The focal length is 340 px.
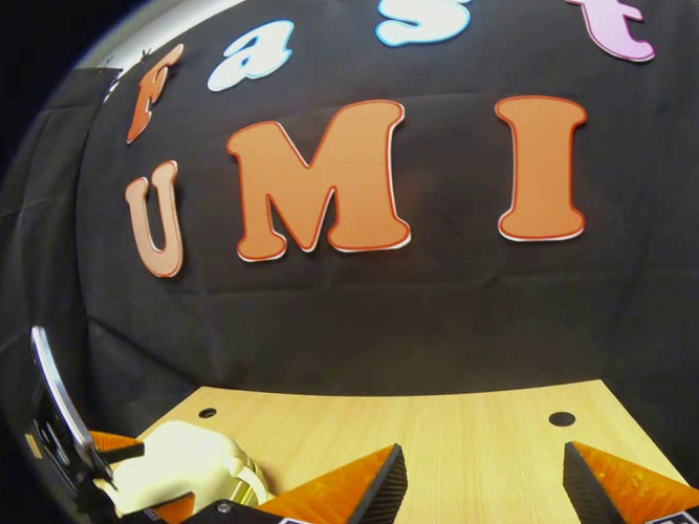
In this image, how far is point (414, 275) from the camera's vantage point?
607 millimetres

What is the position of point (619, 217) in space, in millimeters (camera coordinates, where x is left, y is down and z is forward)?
(-480, -113, 469)

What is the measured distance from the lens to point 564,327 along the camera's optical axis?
1.812ft

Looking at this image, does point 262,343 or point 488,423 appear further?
point 262,343

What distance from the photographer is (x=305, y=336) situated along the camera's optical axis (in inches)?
28.06

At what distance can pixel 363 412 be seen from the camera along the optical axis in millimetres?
659

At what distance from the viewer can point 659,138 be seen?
0.405 m

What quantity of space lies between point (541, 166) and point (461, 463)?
23.49 inches

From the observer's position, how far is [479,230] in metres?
0.553

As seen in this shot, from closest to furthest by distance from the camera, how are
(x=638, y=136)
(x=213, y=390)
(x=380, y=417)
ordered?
(x=638, y=136) → (x=380, y=417) → (x=213, y=390)

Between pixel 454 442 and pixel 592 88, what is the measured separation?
2.604 ft

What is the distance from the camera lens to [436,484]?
399 millimetres

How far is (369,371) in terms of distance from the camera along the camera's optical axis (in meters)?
0.696

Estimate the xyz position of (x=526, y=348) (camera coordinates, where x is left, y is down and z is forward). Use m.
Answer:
(-0.348, 0.197, 0.585)

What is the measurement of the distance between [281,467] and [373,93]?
76.6 cm

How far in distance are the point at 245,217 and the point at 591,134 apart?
2.225 feet

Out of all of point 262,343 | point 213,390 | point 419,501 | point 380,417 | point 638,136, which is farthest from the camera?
point 213,390

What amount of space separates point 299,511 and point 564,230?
1.992 ft

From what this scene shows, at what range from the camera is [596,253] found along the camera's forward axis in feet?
1.636

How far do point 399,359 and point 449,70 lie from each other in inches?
25.45

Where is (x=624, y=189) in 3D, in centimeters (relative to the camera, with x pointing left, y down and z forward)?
(-48.0, -17.6, 45.5)

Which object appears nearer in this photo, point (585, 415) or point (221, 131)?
point (585, 415)

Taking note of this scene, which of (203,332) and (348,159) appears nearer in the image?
(348,159)
